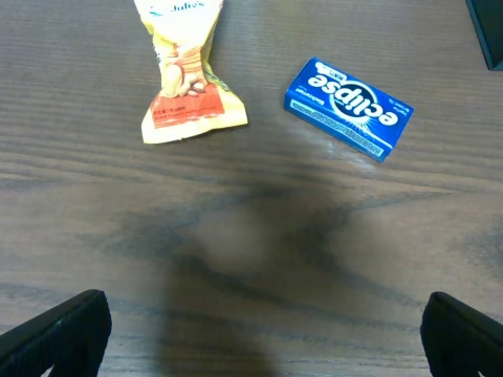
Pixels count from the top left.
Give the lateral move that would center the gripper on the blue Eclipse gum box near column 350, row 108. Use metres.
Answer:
right: 0.055
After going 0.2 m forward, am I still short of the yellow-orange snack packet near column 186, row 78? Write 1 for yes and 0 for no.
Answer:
0
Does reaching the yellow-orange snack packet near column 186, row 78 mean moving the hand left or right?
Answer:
left
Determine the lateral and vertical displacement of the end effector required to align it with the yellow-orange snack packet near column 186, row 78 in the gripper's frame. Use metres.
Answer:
left: 0.048 / up: 0.041
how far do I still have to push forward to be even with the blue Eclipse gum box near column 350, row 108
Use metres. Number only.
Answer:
0.144
